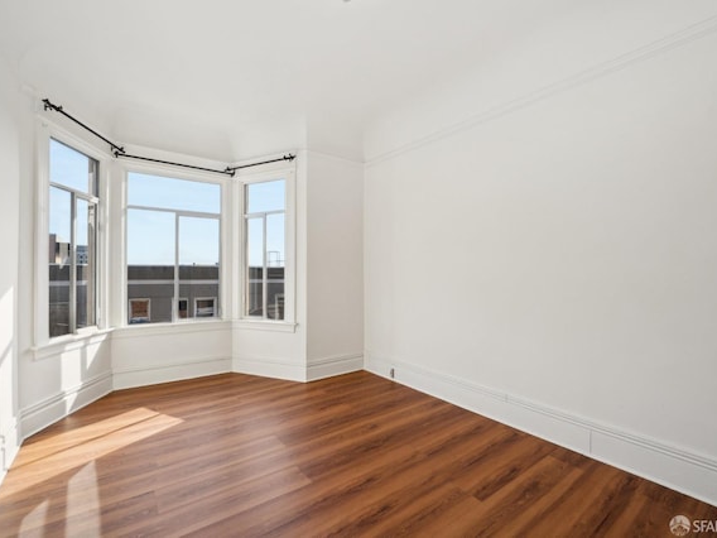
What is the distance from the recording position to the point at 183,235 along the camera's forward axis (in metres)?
4.37

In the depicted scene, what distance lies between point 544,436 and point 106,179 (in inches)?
199

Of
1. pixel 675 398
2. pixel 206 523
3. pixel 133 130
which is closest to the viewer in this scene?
pixel 206 523

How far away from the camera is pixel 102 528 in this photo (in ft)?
5.77

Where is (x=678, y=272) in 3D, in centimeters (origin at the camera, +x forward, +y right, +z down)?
(220, 202, 2)

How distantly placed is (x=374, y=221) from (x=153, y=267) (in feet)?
9.36

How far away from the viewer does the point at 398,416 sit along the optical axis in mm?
3232

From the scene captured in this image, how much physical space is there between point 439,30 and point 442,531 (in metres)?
3.46

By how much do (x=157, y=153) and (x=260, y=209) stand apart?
1.37 metres

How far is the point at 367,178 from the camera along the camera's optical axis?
4.64 m

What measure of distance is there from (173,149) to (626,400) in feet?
17.0

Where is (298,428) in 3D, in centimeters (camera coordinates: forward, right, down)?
(294, -52, 139)

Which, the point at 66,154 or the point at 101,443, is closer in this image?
the point at 101,443

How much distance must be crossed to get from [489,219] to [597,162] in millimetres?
935

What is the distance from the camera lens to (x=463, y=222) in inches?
137

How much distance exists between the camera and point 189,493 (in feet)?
6.78

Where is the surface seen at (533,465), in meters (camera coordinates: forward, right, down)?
(2.41, 1.22, 1.38)

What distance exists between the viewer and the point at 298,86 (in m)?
3.57

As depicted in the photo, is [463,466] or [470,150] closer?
[463,466]

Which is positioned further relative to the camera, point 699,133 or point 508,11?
point 508,11

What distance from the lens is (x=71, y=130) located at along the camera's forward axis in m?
3.19

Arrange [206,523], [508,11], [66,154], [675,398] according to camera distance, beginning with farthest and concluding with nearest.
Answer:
[66,154] > [508,11] > [675,398] > [206,523]

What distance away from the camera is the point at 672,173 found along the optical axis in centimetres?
222
